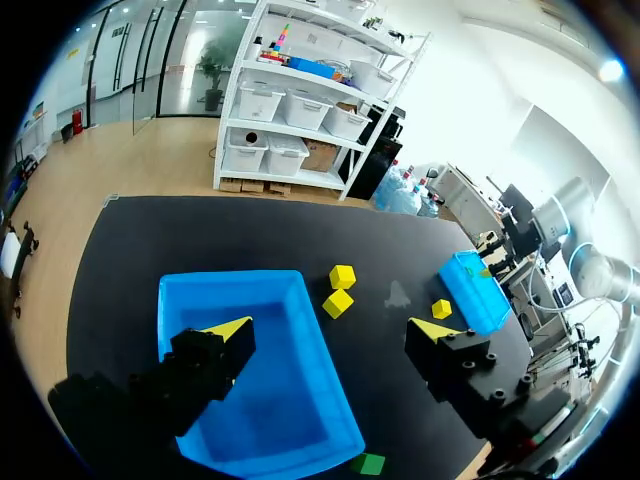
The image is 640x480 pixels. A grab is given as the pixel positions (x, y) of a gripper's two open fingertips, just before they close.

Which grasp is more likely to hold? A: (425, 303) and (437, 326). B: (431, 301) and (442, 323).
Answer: B

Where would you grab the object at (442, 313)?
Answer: [[436, 299], [442, 325]]

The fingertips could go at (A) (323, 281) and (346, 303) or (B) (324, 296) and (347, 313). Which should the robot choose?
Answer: B

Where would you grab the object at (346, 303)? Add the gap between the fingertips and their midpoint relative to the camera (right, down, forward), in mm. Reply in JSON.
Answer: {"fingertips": [[324, 294], [346, 317]], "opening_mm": 51, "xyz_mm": [9, 95, 316]}

